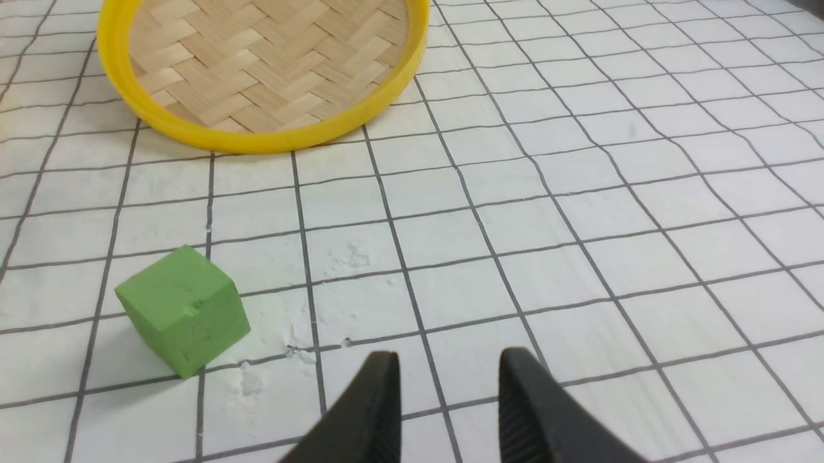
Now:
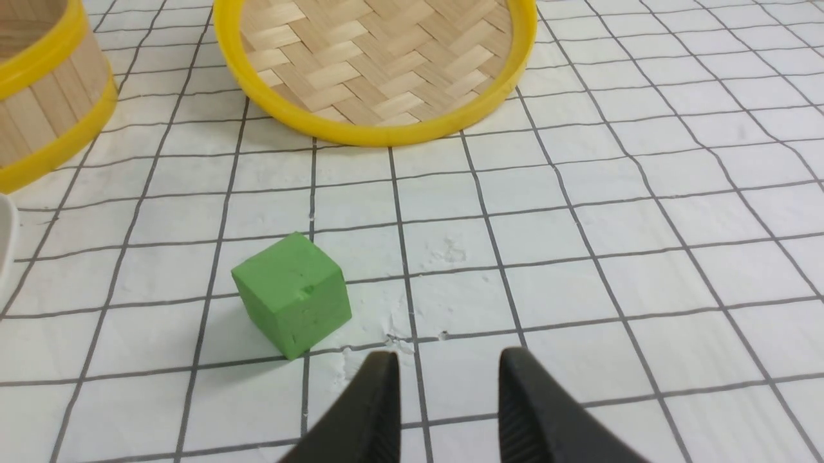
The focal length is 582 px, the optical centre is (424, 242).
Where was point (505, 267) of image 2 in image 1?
[408, 270]
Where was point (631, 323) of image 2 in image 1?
[528, 317]
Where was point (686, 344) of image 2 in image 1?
[580, 335]
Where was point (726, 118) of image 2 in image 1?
[618, 117]
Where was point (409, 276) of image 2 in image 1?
[312, 284]
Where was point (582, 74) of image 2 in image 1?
[484, 78]
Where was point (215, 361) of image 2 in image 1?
[103, 385]
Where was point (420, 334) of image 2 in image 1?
[322, 343]
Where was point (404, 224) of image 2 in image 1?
[307, 231]
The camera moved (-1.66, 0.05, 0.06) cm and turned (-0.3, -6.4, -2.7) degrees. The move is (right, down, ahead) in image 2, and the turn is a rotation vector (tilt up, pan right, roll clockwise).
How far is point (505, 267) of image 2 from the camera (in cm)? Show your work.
Same point in image 1: (408, 270)
Lens distortion: small
Corrected for the turn = (408, 270) rotated by (0.3, 6.4, 2.7) degrees = (472, 268)
Shift in x = 472 − 505 = -33 px
Pixels from centre = 472 − 424 = 48 px
Depth = (focal length × move right − pixels from centre × move ahead) / shift = (582 × (-1.66) − 48 × 0.06) / (-33) = (-966.12 − 2.88) / (-33) = -969 / (-33) = 29.4 cm
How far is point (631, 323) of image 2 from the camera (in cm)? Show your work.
Same point in image 1: (528, 317)
Lens distortion: small
Corrected for the turn = (528, 317) rotated by (0.3, 6.4, 2.7) degrees = (593, 322)
Shift in x = 593 − 631 = -38 px
Pixels from centre = 593 − 424 = 169 px
Depth = (focal length × move right − pixels from centre × move ahead) / shift = (582 × (-1.66) − 169 × 0.06) / (-38) = (-966.12 − 10.14) / (-38) = -976.26 / (-38) = 25.7 cm
